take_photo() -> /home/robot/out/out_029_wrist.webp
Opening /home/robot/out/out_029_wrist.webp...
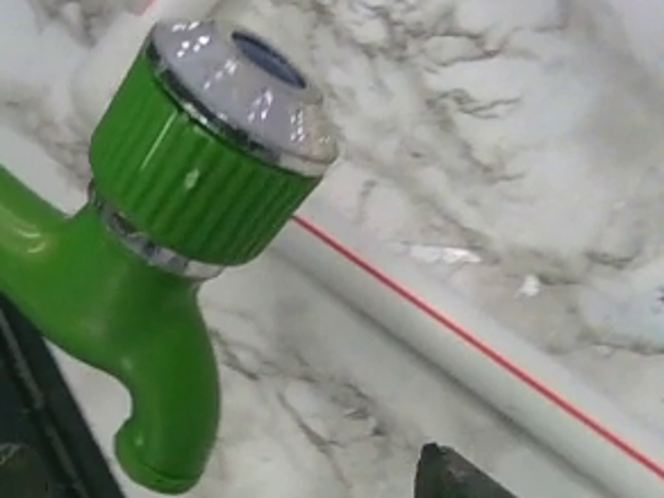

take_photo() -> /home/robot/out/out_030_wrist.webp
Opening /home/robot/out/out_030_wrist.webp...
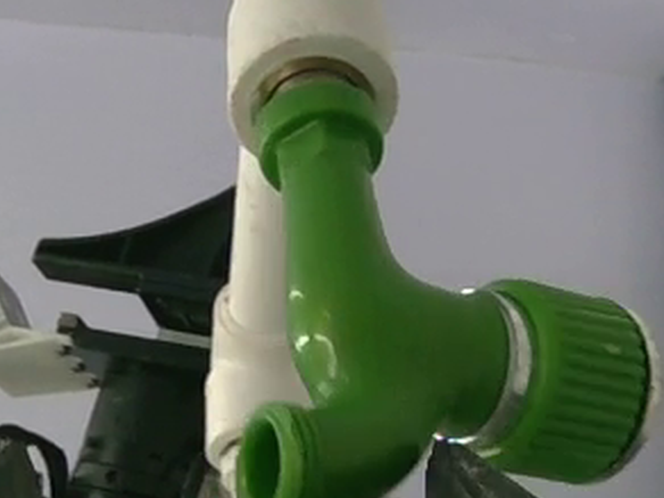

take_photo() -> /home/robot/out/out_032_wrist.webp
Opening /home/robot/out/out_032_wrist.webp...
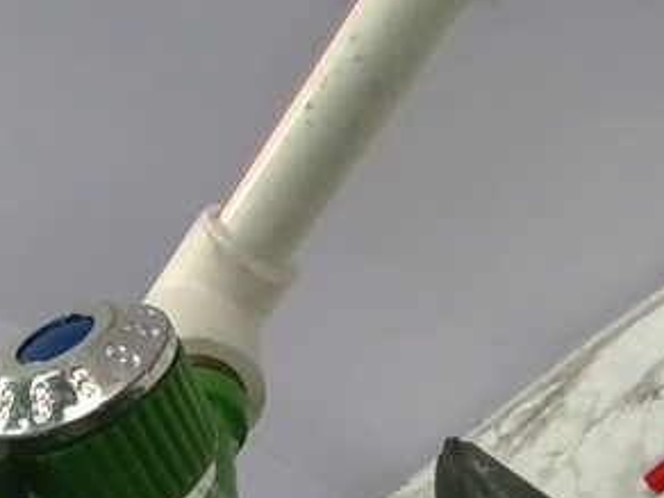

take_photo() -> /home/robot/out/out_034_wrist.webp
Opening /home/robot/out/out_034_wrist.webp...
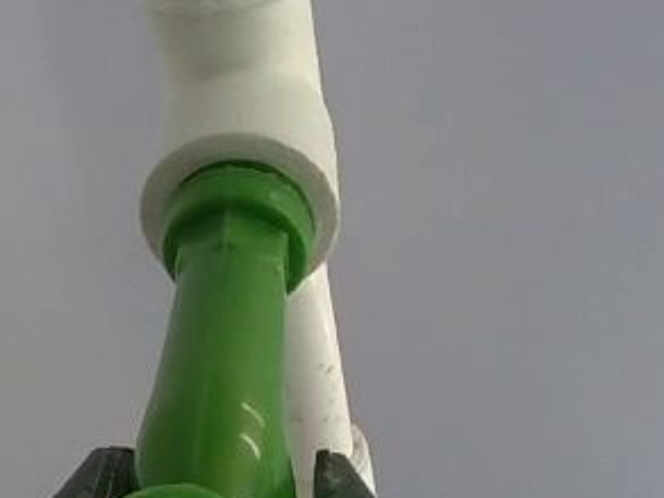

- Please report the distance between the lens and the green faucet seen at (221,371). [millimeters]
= 122
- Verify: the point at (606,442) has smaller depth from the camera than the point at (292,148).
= no
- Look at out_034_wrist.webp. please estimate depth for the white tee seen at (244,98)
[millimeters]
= 168
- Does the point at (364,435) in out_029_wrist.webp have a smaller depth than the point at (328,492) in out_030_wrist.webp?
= no
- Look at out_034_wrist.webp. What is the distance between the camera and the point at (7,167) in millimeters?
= 618
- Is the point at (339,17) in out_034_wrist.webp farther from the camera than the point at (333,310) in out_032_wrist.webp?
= no
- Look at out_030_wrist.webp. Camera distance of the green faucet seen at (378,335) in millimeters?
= 151
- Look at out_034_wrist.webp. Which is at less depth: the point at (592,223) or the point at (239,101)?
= point at (239,101)
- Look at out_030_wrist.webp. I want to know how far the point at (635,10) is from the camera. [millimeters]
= 876
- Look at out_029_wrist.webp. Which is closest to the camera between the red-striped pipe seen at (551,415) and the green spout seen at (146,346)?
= green spout
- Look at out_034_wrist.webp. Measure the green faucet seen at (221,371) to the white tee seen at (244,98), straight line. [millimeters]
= 64
